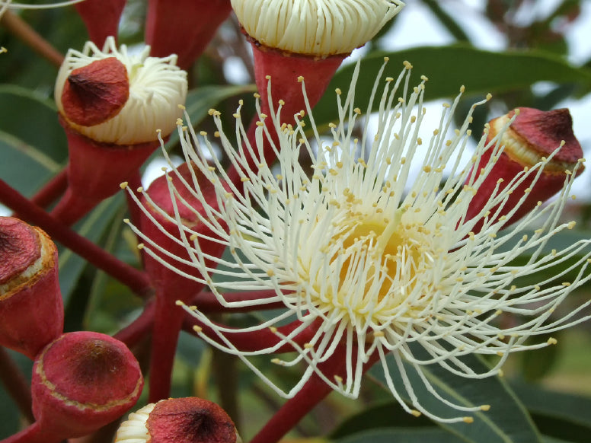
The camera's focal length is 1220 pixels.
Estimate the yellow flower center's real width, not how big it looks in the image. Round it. Approximately 0.01 m.
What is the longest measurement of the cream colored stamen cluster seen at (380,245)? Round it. 0.05 m, roughly.
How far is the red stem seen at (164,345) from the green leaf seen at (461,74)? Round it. They're about 0.06 m apart.
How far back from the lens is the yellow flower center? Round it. That's 0.12 m.
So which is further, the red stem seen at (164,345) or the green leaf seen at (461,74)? The more distant is the green leaf.
